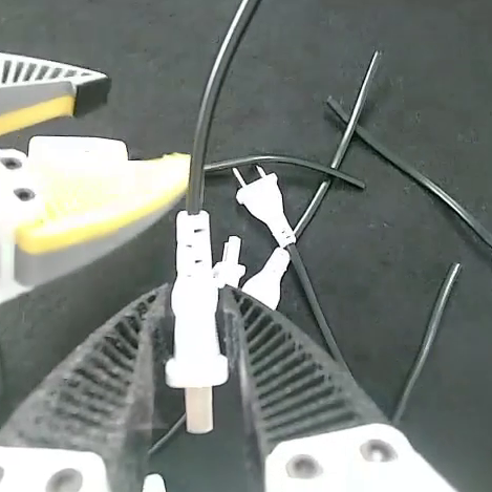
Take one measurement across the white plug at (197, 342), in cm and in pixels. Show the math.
Physical span ≈ 6.1 cm
Edges: (197, 215), (197, 432)
Apparent span = 432 - 215 = 217 px
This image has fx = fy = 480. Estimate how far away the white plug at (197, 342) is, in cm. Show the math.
Depth = focal length · physical span / apparent span = 480 · 6.1 / 217 = 13.5 cm
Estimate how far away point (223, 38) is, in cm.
29.6
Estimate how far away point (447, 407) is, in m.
0.243
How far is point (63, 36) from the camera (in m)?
0.289
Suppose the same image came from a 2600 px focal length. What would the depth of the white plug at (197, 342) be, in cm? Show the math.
Depth = focal length · physical span / apparent span = 2600 · 6.1 / 217 = 73.1 cm
